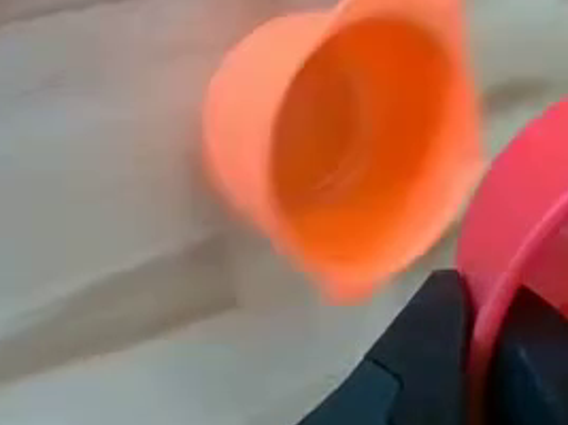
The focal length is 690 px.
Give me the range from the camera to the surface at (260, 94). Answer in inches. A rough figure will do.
It's roughly 8 inches from the lens.
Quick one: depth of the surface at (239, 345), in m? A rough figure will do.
About 0.27 meters.
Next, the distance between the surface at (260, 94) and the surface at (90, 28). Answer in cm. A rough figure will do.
5 centimeters or so.
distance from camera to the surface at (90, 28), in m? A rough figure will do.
About 0.21 meters from the camera.
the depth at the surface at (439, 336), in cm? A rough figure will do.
It's 8 centimeters away.
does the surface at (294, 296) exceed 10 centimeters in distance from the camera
yep
